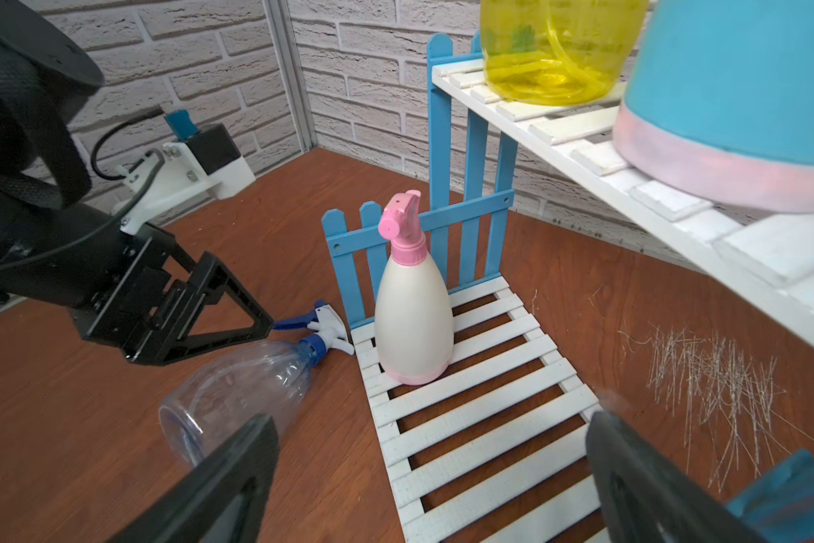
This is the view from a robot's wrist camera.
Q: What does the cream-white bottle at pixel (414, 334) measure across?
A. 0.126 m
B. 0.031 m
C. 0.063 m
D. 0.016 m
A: C
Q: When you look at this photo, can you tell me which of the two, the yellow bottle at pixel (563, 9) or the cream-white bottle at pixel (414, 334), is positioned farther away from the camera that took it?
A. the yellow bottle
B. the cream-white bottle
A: B
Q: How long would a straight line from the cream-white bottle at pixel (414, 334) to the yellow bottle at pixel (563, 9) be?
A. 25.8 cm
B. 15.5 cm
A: A
